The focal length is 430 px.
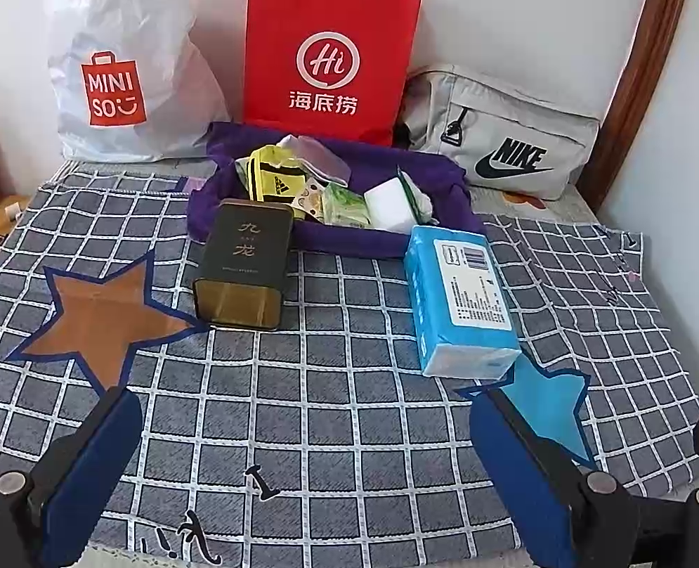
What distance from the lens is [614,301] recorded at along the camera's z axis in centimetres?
53.7

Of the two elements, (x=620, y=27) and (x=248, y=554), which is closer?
(x=248, y=554)

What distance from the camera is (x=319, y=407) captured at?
35.9 centimetres

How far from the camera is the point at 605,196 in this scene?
82.5 cm

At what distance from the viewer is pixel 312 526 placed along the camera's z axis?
287 millimetres

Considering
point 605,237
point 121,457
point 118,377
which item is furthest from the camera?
point 605,237

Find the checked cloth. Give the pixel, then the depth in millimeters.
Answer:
(312, 417), 351 millimeters

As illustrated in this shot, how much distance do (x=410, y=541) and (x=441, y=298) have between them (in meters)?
0.217

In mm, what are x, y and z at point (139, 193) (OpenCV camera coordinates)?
(-271, -118, 506)

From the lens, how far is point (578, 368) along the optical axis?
0.428 meters

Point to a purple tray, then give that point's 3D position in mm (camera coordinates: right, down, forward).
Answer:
(323, 237), at (-29, -51, 479)

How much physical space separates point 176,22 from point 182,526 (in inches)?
20.38

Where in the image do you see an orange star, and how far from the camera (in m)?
[101,313], 0.373 m

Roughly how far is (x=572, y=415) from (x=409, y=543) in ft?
0.715

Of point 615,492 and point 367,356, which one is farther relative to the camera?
point 367,356

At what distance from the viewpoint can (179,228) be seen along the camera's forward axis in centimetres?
47.4

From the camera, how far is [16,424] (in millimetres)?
270

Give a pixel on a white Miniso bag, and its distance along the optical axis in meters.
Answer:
[122, 65], 0.416 meters

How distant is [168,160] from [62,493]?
586 millimetres

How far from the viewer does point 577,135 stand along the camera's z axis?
2.094 feet

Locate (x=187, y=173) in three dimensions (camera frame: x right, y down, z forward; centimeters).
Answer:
(-22.1, -15.2, 55.3)

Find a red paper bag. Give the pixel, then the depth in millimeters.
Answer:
[329, 52], 525 millimeters
